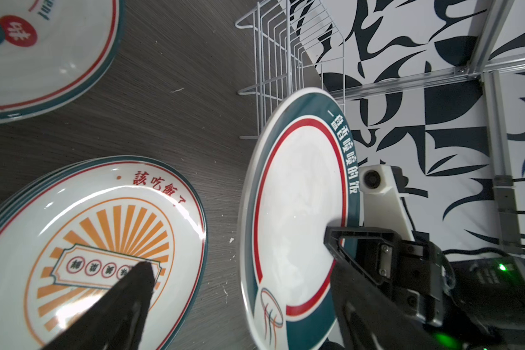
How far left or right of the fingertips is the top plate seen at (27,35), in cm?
14.2 cm to the left

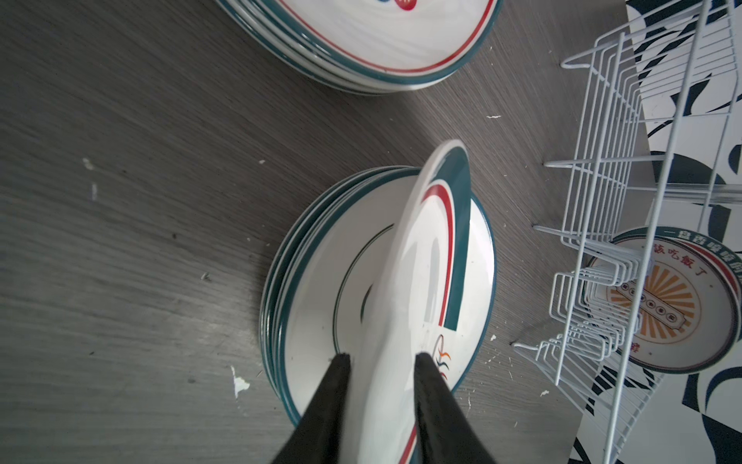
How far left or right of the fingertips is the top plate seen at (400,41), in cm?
1.2 cm to the right

